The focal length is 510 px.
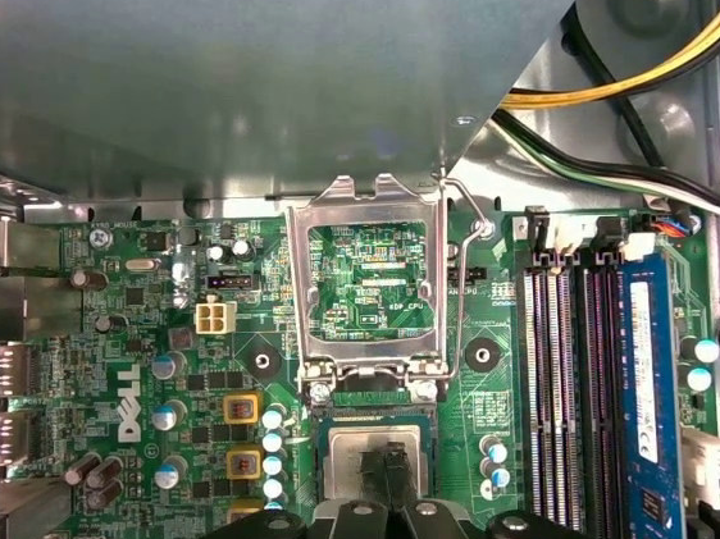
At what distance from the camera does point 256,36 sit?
0.239 ft

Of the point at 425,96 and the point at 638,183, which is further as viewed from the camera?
the point at 638,183

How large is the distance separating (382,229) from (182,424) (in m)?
0.10

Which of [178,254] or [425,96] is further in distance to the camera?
[178,254]

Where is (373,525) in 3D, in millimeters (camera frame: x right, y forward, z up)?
(3, 99, -51)

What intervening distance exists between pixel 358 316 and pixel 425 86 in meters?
0.10

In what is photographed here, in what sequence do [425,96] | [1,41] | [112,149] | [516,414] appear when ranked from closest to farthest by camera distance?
[1,41]
[425,96]
[112,149]
[516,414]

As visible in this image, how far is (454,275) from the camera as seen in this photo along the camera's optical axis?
0.17 meters

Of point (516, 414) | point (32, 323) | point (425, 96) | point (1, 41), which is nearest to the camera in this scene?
point (1, 41)

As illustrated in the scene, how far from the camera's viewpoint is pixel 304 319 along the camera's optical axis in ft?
0.55

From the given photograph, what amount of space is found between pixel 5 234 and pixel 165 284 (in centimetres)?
4.9

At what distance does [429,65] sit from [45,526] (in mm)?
175

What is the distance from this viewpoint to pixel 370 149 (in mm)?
130

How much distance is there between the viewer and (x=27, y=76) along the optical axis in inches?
3.27

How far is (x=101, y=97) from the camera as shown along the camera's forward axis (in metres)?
0.09

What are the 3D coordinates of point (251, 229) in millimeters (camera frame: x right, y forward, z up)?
(-38, 177, 14)

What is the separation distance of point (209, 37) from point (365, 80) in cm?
2.8

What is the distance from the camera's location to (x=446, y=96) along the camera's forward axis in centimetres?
9.7

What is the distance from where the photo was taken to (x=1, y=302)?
144 millimetres

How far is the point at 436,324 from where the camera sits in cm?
17.2

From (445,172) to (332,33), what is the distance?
0.285 ft

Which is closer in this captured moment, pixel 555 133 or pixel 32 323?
pixel 32 323

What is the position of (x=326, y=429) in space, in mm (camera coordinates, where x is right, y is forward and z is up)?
(-11, 168, -53)
